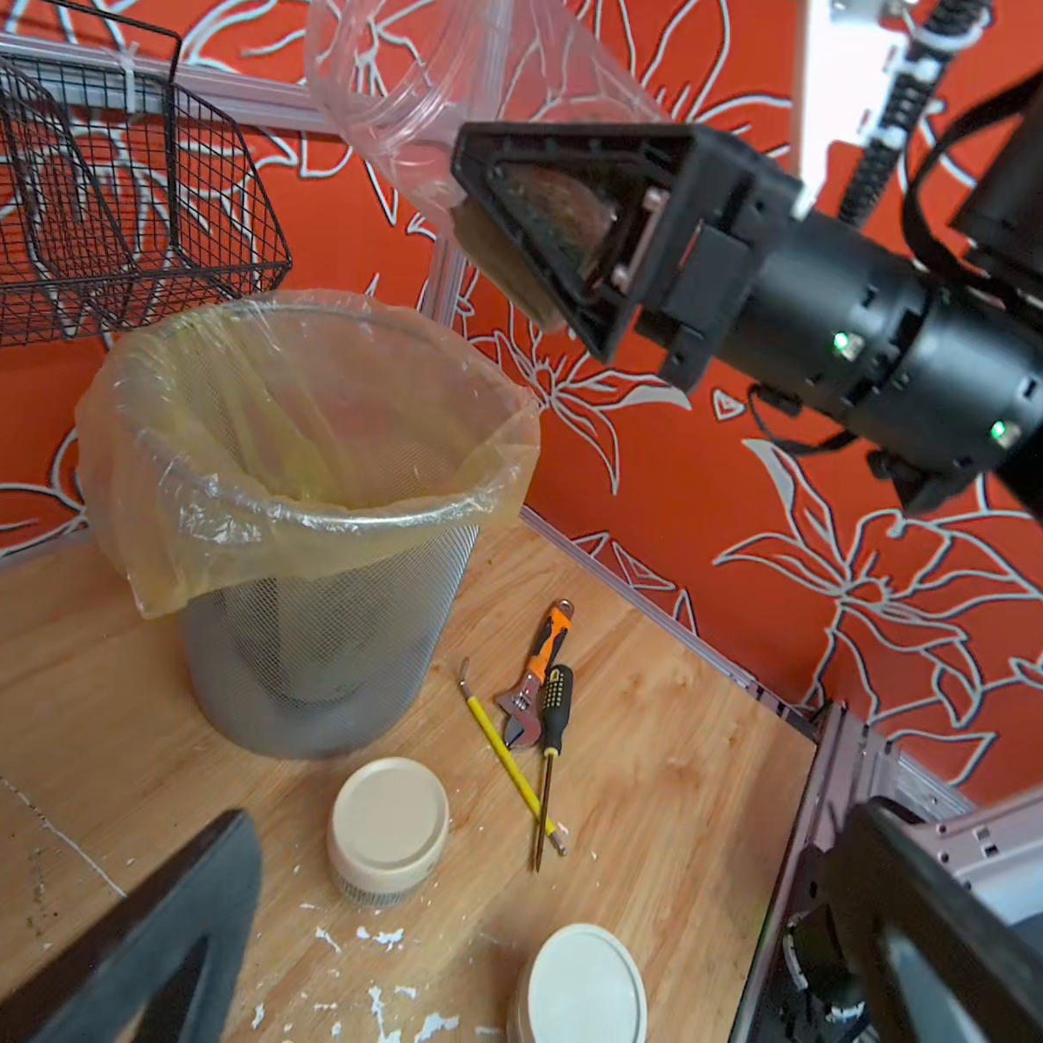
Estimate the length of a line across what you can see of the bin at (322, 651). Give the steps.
True size ≈ 31.3 cm
Edges: (186, 660), (382, 306)
Size in the image = √((382 − 186)² + (660 − 306)²) = 405 px
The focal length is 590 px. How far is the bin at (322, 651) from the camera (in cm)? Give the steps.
Distance = focal length × true size / size in the image = 590 × 31.3 / 405 = 45.6 cm
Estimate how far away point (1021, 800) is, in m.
0.40
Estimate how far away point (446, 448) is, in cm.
54.0
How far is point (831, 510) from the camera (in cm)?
68.5
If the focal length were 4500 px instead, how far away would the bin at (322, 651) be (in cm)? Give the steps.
Distance = focal length × true size / size in the image = 4500 × 31.3 / 405 = 347.8 cm
